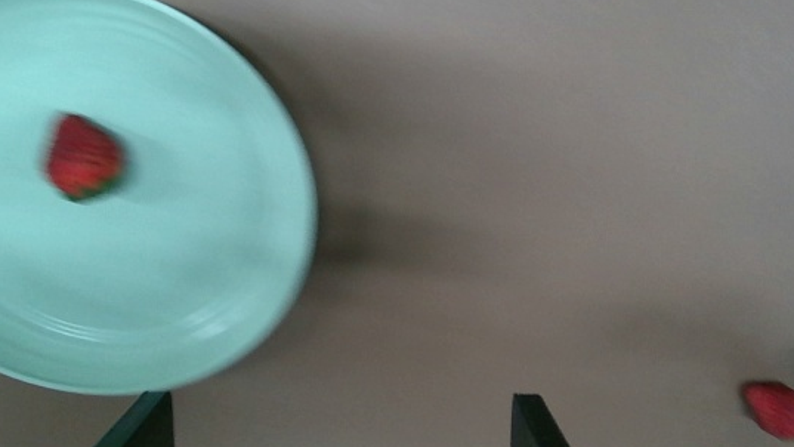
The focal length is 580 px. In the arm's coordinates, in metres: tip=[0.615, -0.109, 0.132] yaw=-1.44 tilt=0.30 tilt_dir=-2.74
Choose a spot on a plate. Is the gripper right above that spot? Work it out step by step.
Plate: at (198, 271)
Going straight down, the gripper lands at: (336, 210)
Error right in the picture ≈ -0.072 m
Error up in the picture ≈ -0.027 m
Picture right, in the arm's axes = (cos(yaw), sin(yaw)) = (cos(-1.44), sin(-1.44)) = (0.130, -0.991)
Picture up, in the arm's axes = (-sin(yaw), cos(yaw)) = (0.991, 0.130)
Move = error right × picture right + error up × picture up = -0.072 × (0.130, -0.991) + (-0.027) × (0.991, 0.130) = (-0.036, 0.068) m
New position = tip + move = (0.615, -0.109) + (-0.036, 0.068) = (0.579, -0.041) m
Distance to move = √((-0.036)² + 0.068²) = 0.077 m
Lined up (within 0.02 m)? 0.077 ≥ 0.02, so no
